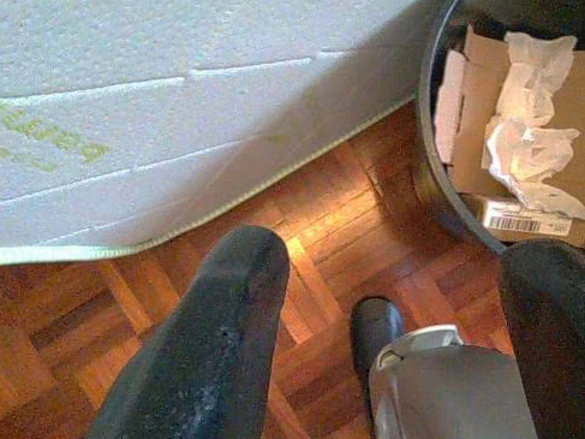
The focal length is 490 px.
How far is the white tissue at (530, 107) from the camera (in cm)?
48.2
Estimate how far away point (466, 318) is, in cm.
61.7
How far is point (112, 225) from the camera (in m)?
0.402
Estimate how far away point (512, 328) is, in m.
0.100
